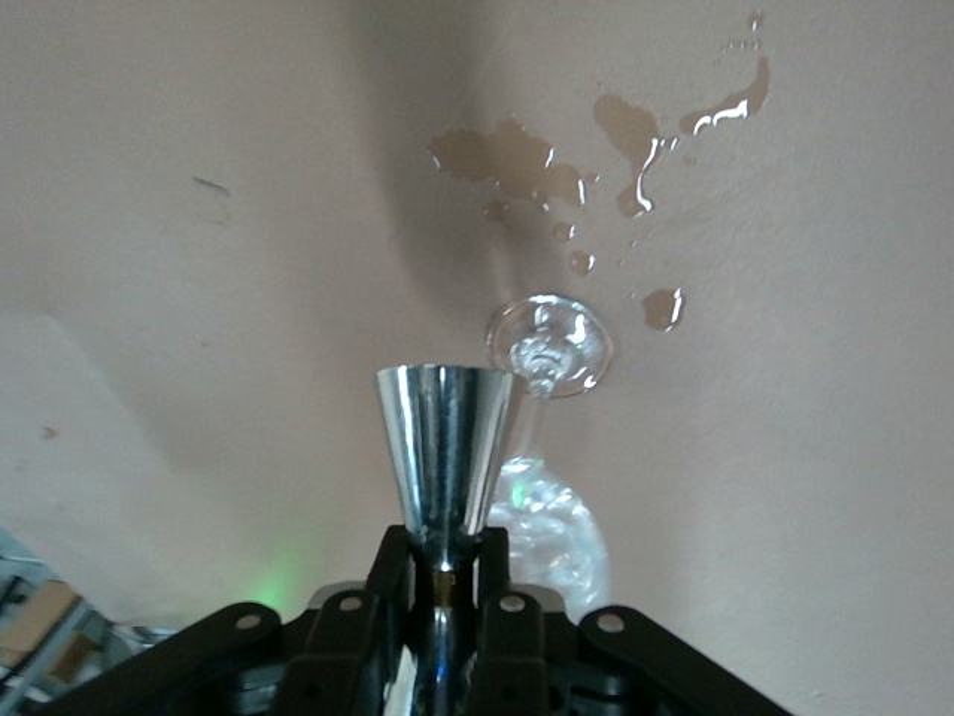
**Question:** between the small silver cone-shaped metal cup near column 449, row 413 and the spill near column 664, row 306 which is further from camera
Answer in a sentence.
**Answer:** That would be the spill.

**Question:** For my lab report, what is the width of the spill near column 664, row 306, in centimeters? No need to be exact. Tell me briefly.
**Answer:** Close to 2cm.

